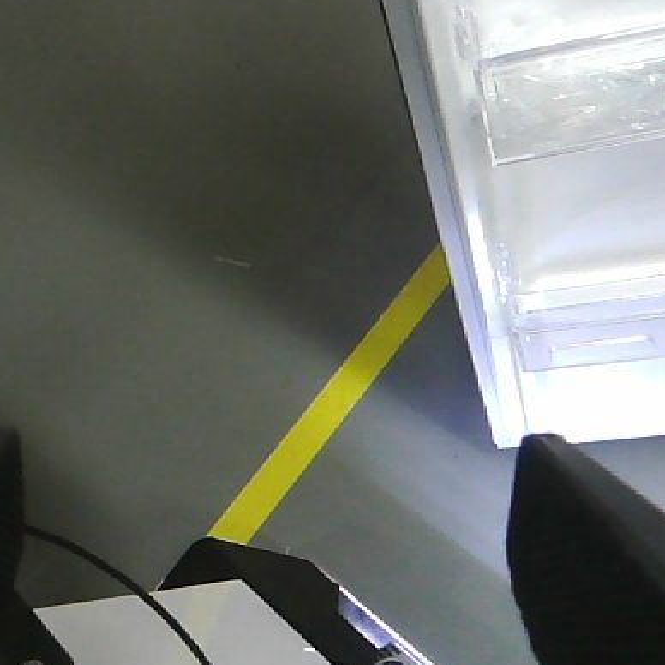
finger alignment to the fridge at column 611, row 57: Right 7.6 inches, then up 0.5 inches.
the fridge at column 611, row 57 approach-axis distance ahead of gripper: 15.7 inches.
